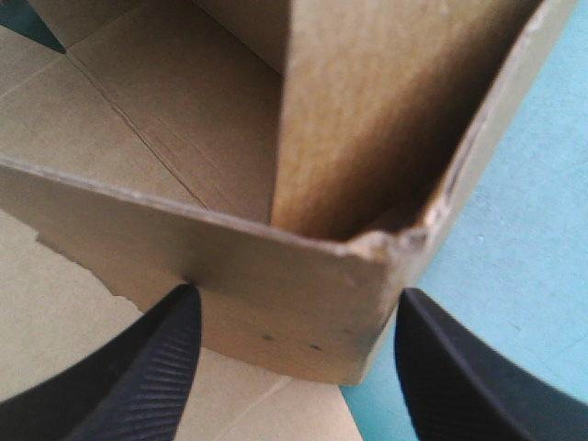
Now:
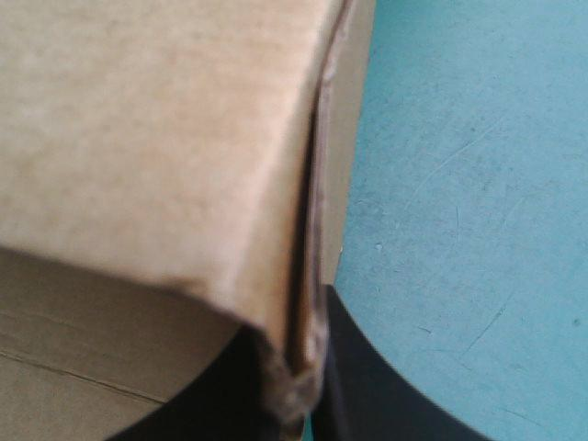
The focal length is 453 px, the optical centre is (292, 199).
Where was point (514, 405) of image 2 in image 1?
out of view
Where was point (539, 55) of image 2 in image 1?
out of view
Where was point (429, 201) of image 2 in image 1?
[538, 207]
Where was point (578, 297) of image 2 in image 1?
out of view
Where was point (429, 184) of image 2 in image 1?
[541, 191]
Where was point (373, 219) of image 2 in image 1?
[479, 211]
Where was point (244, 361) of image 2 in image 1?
on the gripper
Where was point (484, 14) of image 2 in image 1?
out of view
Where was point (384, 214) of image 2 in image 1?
[490, 209]
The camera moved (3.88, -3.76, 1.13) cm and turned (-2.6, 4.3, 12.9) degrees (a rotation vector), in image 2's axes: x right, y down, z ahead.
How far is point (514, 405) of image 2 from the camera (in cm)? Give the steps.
In image 1: out of view, so can't triangulate
Estimated depth ≈ 21.8 cm
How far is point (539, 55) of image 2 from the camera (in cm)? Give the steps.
In image 1: out of view, so can't triangulate
Estimated depth ≈ 28.5 cm
